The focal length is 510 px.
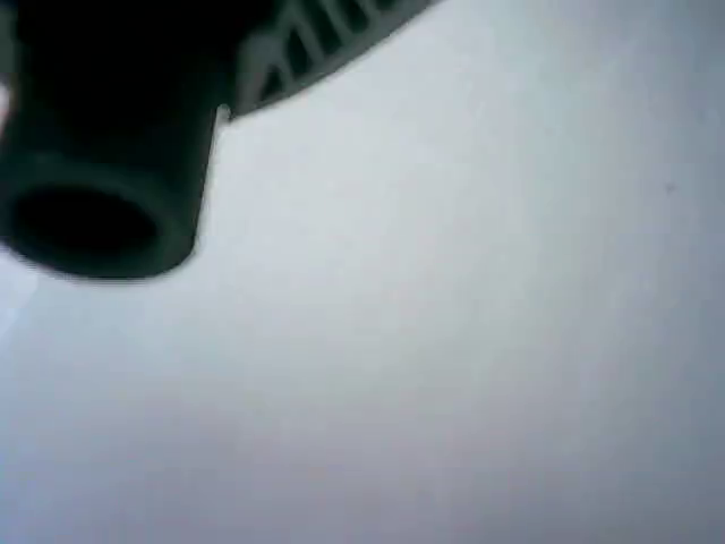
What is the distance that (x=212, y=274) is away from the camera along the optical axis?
198 mm

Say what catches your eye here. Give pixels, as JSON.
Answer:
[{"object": "black sleeve", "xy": [102, 217]}]

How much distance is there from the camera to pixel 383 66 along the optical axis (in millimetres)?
191

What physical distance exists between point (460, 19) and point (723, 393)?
0.195m

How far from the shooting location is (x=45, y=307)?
0.632 ft

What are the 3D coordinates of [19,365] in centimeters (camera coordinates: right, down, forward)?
(-12.7, 3.8, 19.5)

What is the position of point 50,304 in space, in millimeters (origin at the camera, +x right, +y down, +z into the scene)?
(-114, 15, 193)

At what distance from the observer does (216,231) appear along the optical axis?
0.196 meters

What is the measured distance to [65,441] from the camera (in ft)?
0.661

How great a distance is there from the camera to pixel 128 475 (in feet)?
0.678

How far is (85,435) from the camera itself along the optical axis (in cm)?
20.2

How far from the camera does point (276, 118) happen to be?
19.1 cm
